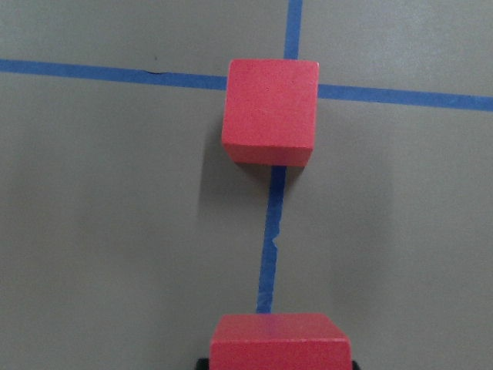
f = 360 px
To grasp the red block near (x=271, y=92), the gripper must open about 1.9 inches.
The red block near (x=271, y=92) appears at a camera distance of 7.7 inches.
